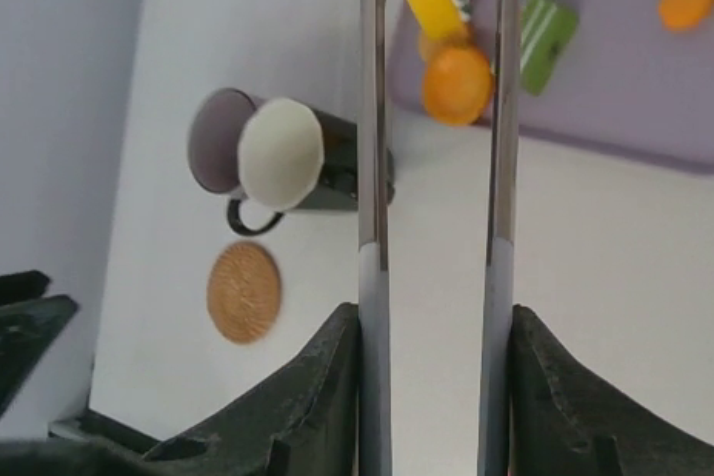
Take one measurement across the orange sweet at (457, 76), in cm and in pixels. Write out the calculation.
Actual size ≈ 6.1 cm
Edge pixels: (457, 45), (457, 125)
Size in pixels = 125 − 45 = 80 px
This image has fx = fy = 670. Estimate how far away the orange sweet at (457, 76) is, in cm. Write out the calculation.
Distance = focal length × actual size / size in pixels = 670 × 6.1 / 80 = 51.1 cm
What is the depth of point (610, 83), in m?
0.475
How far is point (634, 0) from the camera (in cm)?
47.0
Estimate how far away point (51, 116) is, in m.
0.773
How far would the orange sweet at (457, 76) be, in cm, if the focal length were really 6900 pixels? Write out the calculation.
Distance = focal length × actual size / size in pixels = 6900 × 6.1 / 80 = 526.1 cm
